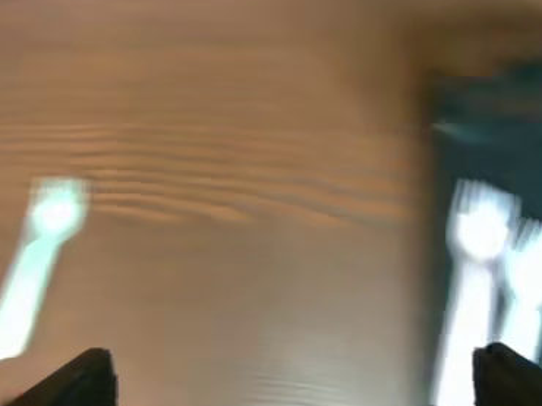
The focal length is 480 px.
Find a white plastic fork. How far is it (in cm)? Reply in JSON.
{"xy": [56, 214], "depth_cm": 39.8}
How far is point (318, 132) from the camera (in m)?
0.369
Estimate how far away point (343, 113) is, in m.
0.367
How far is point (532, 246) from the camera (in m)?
0.332
